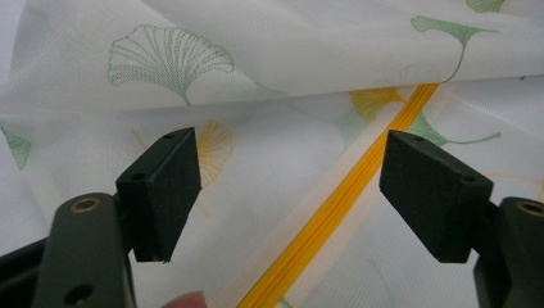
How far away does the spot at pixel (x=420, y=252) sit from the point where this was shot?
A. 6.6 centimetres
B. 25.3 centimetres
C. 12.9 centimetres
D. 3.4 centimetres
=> C.
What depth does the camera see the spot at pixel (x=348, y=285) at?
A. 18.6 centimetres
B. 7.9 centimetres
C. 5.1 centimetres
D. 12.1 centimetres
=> D.
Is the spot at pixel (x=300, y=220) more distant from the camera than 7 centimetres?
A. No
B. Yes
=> B.
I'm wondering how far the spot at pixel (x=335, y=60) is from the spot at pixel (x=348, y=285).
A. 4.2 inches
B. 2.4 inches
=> A.
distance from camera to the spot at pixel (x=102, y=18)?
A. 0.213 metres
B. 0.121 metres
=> B.
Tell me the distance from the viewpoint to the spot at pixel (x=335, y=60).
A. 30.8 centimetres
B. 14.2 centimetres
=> B.
